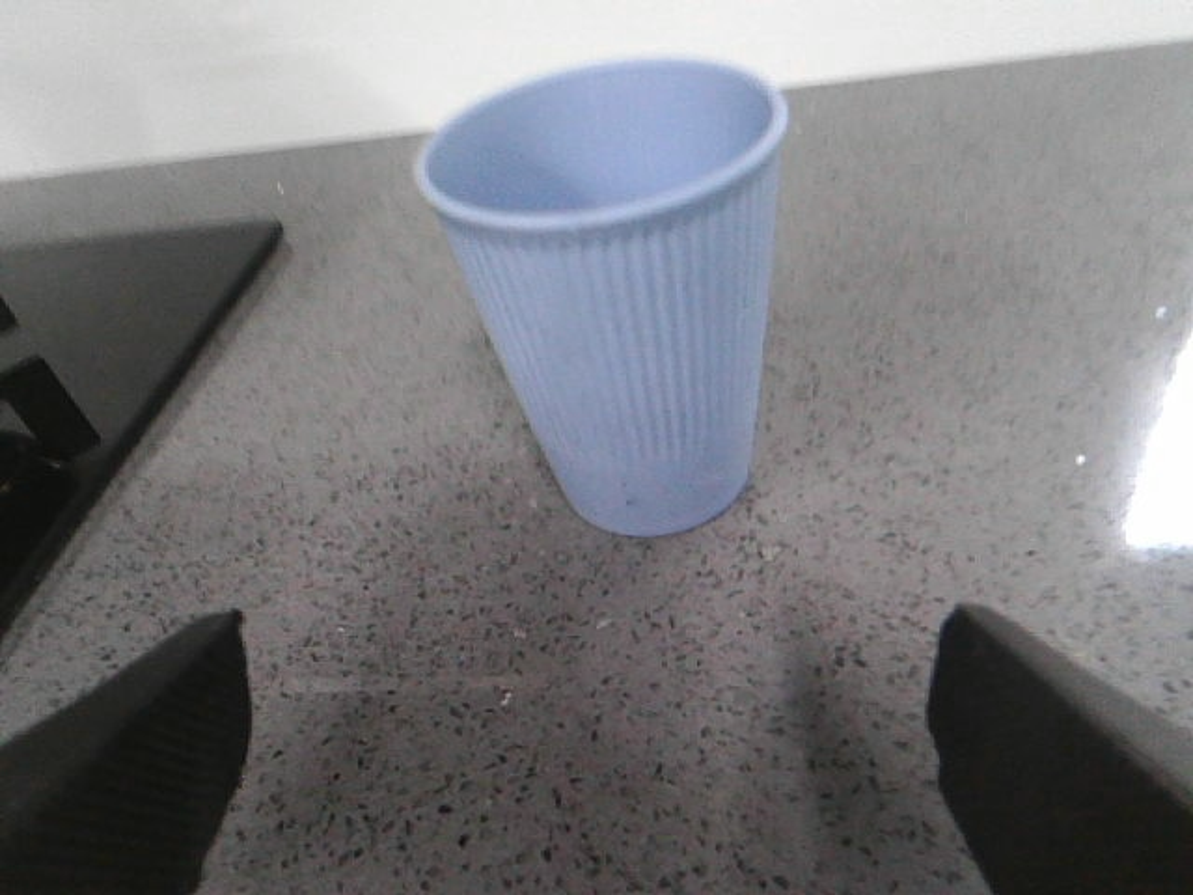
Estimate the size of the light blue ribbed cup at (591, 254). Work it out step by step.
Actual span ≈ 11.6 cm
Endpoints: (567, 499), (610, 61)
Span in the image = √((610 − 567)² + (499 − 61)²) = 440 px
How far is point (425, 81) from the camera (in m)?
0.488
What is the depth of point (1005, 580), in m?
0.225
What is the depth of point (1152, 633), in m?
0.208
